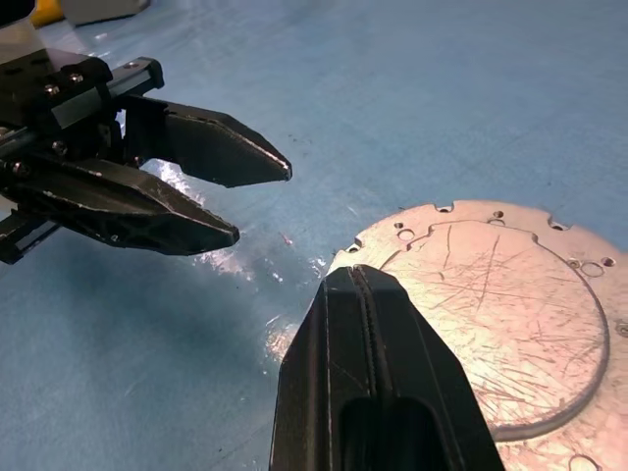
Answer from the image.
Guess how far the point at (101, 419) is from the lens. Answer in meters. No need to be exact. 0.15m
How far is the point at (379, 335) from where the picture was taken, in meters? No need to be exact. 0.07m
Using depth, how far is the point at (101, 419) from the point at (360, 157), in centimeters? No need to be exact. 18cm
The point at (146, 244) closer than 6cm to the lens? no
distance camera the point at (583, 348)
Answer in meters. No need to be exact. 0.09m
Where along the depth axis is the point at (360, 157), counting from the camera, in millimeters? 227mm
